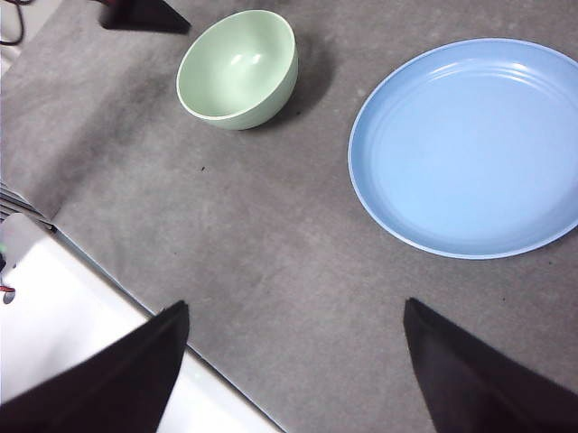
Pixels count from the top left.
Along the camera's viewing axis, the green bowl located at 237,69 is 474 millimeters out.
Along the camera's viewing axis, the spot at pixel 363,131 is 375 millimeters out.
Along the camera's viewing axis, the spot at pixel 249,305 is 374 millimeters out.
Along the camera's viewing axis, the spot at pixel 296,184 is 403 millimeters out.
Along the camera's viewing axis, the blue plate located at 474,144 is 352 millimeters out.
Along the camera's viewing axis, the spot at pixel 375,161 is 372 millimeters out.
